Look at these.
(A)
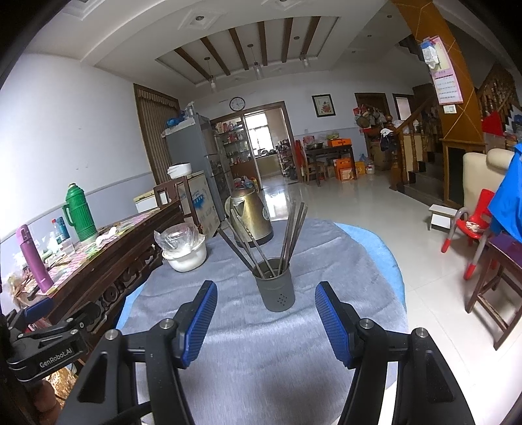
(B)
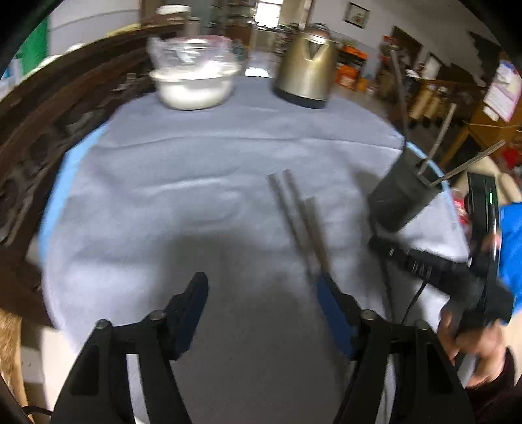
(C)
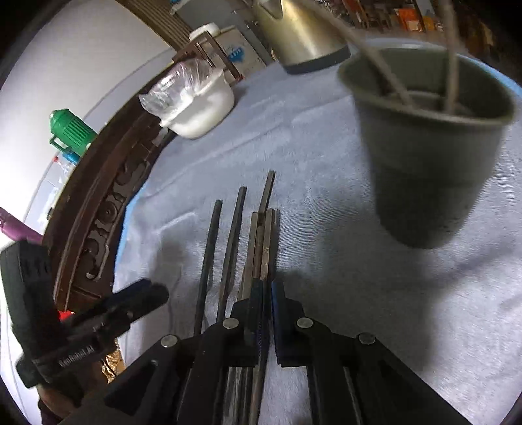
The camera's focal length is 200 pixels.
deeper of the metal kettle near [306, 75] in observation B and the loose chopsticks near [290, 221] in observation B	the metal kettle
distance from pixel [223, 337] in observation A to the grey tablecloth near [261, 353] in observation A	10 cm
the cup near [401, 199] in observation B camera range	20 cm
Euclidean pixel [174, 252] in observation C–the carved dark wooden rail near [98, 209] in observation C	33 cm
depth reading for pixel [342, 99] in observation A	376 cm
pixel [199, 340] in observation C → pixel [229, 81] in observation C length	155 cm
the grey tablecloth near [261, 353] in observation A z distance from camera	32 cm
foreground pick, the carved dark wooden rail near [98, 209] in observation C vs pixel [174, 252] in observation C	pixel [174, 252] in observation C
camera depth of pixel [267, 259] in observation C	15 cm
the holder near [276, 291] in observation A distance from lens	39 cm
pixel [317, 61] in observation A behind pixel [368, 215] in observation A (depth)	91 cm
